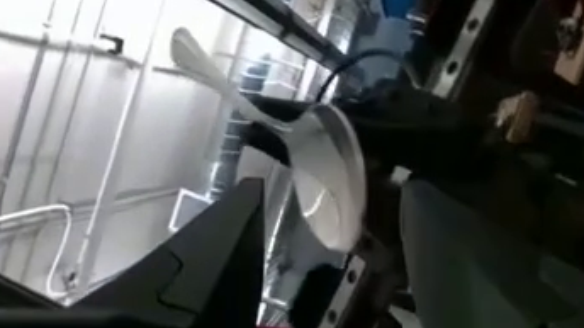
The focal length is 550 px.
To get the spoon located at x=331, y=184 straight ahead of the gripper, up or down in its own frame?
down
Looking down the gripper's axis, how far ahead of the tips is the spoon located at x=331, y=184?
approx. 7.8 cm
